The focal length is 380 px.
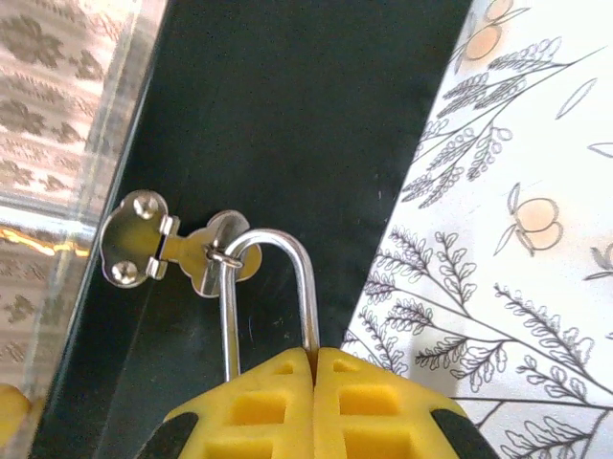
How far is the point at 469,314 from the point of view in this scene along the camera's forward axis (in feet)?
0.326

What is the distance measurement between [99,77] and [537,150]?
0.551m

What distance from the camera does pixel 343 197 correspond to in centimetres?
11.6

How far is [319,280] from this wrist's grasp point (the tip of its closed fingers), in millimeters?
34

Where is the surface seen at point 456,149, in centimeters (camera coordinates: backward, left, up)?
(-11.5, -4.5, 2.5)

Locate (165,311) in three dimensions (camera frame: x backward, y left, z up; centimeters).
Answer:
(-9.4, 3.6, -2.1)

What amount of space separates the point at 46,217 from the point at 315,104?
0.772m

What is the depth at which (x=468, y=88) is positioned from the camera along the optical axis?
0.117 meters

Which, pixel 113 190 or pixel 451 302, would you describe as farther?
pixel 451 302

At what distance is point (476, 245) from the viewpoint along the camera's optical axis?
10.2 centimetres

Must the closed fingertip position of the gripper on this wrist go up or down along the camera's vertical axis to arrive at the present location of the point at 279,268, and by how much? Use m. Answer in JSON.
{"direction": "up", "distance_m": 0.024}

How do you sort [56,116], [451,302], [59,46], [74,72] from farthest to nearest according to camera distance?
[56,116] > [74,72] > [59,46] > [451,302]

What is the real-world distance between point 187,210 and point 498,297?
81mm

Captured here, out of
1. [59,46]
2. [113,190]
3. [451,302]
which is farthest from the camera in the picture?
[59,46]

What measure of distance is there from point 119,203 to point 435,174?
0.091m

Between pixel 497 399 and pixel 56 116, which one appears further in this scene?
pixel 56 116

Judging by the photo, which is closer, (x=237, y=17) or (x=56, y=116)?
(x=237, y=17)

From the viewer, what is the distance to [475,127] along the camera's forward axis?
111mm

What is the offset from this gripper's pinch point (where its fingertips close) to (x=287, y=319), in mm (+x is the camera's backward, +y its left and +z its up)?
(-26, 8, 7)

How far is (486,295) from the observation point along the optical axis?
0.097 m

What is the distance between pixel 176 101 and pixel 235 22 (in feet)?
0.076

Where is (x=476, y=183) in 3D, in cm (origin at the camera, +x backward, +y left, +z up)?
(-10.7, -4.8, 1.3)

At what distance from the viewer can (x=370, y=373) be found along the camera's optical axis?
0.254 feet

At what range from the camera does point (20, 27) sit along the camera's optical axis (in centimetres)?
42.8

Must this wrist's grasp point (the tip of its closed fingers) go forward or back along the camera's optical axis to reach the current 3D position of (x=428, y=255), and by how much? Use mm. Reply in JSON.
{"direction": "forward", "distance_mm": 21}

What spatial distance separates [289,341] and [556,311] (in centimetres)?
7.6

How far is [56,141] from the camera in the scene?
578 millimetres
